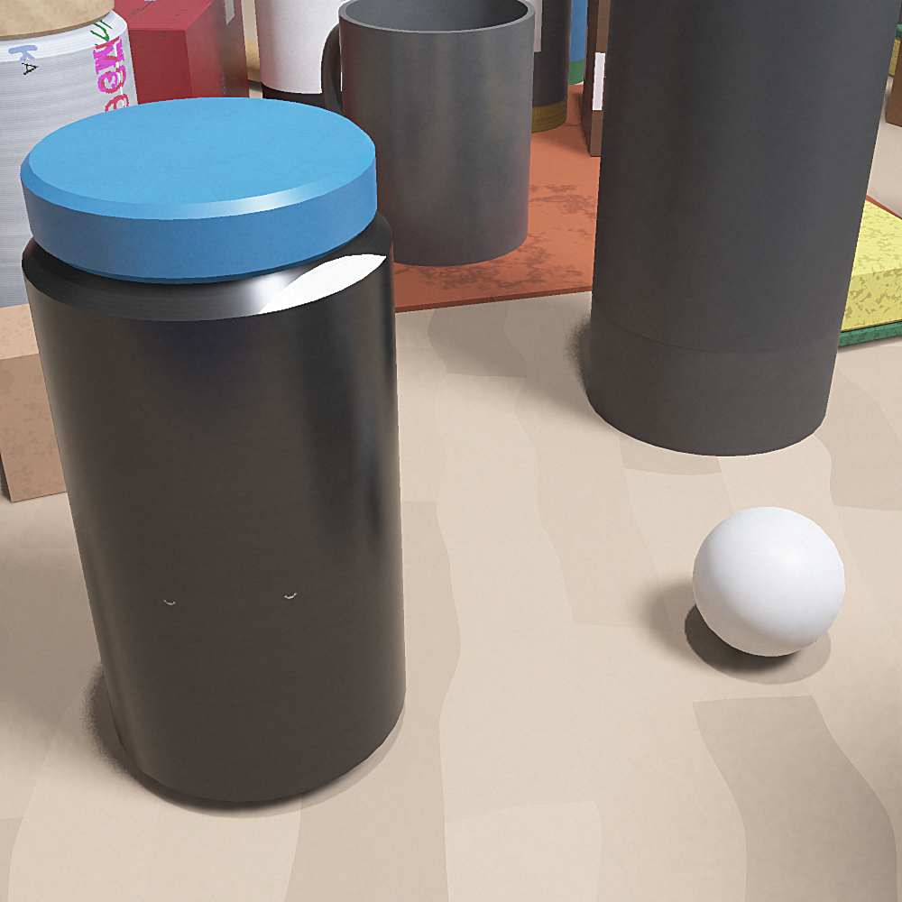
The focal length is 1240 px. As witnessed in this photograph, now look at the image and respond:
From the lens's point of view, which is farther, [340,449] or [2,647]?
[2,647]

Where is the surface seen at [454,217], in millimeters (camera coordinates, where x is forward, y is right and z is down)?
(541, 1, -102)

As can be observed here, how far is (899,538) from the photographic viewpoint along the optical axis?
1.256 ft

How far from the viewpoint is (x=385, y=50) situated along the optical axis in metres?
0.508

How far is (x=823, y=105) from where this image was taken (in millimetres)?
361

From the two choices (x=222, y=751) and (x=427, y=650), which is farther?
(x=427, y=650)

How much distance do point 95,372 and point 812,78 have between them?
0.756 feet

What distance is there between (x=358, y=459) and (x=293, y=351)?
0.033m

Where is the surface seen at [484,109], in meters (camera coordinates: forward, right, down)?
(0.521, 0.014, -0.144)

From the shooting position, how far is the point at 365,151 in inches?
9.43

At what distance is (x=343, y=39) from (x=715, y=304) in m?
0.227

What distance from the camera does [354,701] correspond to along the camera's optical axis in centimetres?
28.4

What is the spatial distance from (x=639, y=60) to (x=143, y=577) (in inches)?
8.70

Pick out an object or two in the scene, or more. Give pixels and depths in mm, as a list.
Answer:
- mug [440,119]: 518 mm
- ball [768,581]: 313 mm

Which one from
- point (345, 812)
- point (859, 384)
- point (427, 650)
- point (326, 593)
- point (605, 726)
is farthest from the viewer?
point (859, 384)

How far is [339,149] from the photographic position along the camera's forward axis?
23.9 cm

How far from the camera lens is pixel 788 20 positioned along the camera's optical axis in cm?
34.6

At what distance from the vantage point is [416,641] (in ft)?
1.123
